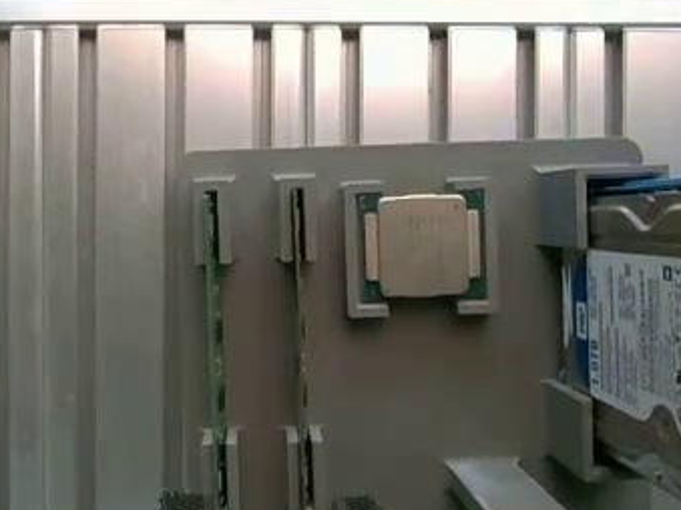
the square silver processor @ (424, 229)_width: 39 millimeters
